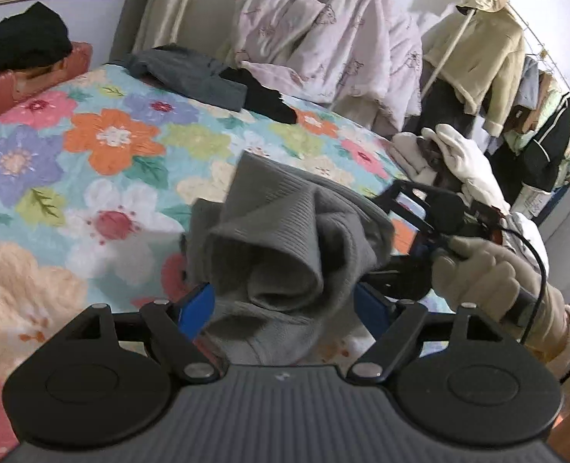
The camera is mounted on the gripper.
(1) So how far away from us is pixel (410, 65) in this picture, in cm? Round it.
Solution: 106
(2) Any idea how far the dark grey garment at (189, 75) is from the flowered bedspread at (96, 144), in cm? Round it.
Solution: 36
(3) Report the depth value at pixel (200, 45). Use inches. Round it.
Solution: 47
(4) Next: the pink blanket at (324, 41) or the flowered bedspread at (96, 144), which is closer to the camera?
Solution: flowered bedspread
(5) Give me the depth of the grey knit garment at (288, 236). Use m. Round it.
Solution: 0.13
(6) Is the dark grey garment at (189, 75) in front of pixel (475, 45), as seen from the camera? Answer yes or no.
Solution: Yes
